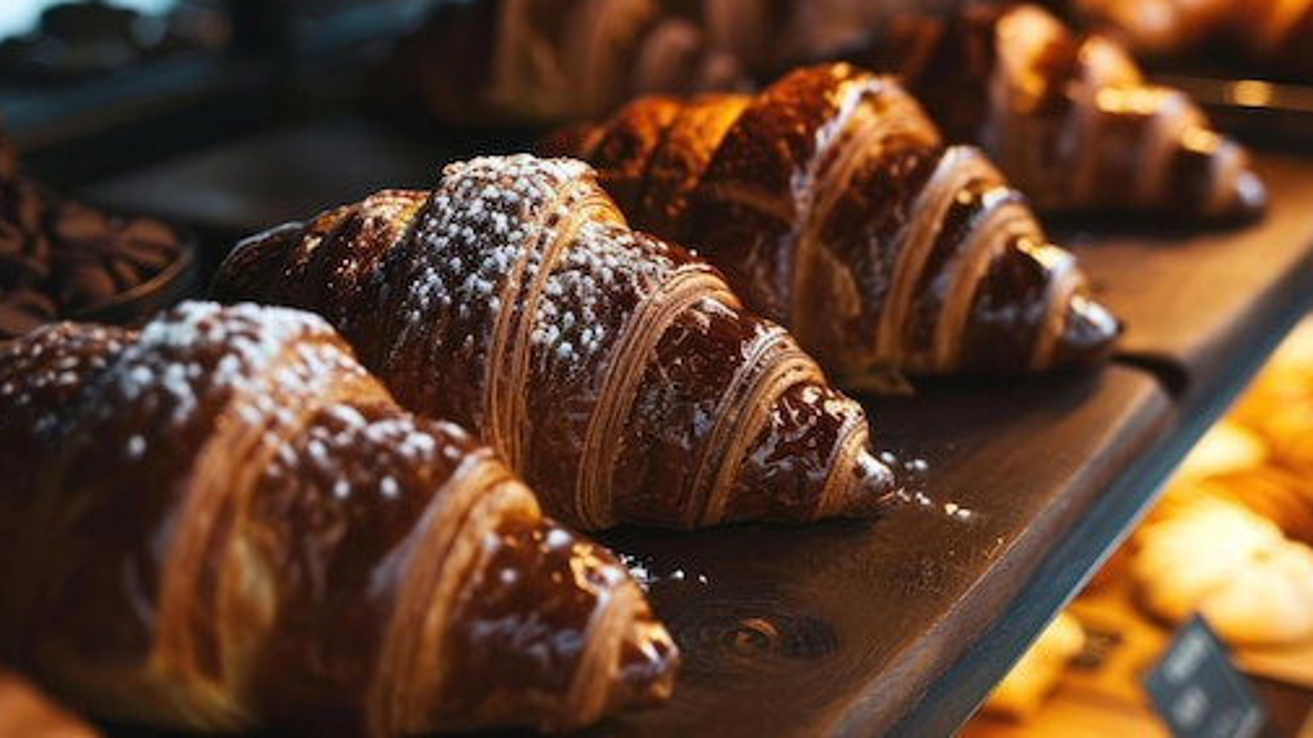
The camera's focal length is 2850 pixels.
How long is the glazed croissant near column 575, row 349 please in cm?
15.0 cm, roughly.
Which sits in front relative to the camera, the glazed croissant near column 575, row 349 or the golden bread roll near column 1233, row 575?
The glazed croissant, it seems.
